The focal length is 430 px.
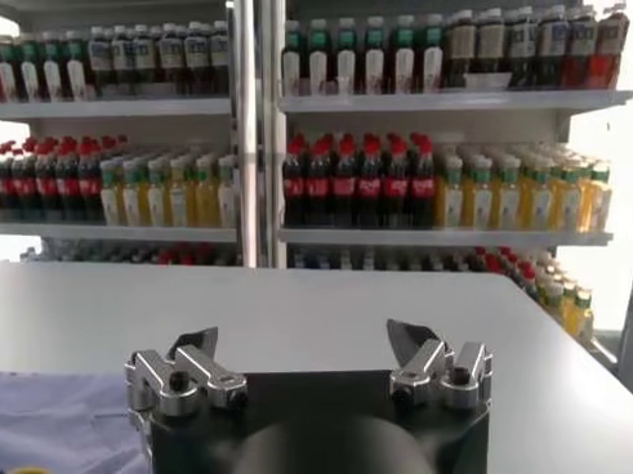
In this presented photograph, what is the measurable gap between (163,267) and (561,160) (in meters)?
1.022

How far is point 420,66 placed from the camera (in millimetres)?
1128

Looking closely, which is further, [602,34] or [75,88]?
[75,88]

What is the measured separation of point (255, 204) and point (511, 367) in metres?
0.772

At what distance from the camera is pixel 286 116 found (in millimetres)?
1439

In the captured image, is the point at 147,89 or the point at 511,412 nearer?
the point at 511,412

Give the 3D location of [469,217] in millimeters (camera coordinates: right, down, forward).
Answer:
(410, -53, 1168)

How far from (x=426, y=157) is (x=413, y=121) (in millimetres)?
353

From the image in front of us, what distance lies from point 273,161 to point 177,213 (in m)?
0.327

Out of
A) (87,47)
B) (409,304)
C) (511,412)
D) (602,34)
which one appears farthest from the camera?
(87,47)

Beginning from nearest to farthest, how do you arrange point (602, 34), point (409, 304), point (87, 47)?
1. point (409, 304)
2. point (602, 34)
3. point (87, 47)

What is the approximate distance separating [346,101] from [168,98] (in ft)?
1.643

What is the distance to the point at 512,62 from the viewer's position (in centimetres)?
110.2

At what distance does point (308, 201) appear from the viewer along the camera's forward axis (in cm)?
121.4

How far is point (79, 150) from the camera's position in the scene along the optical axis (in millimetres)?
1272

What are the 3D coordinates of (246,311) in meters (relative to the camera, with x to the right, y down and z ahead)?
(-0.092, 0.097, 0.556)

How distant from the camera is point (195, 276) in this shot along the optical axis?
0.667 meters

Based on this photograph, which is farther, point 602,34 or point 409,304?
point 602,34

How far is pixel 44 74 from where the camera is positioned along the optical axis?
1.208m

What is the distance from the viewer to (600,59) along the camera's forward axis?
1.072m

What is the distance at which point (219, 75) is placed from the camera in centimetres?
118.1

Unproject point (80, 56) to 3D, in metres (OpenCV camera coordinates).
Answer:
(-0.677, -0.519, 1.190)

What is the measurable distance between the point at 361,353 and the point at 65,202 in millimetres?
1167
